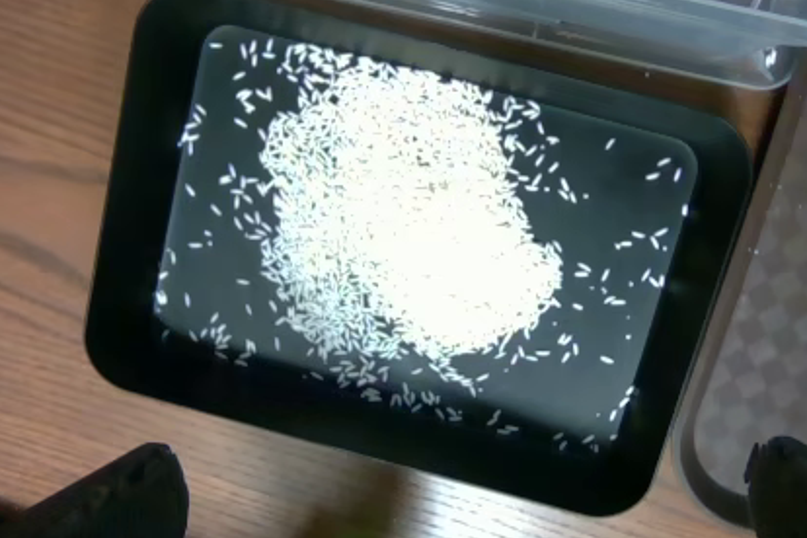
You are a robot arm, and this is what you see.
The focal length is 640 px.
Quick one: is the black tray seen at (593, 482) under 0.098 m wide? no
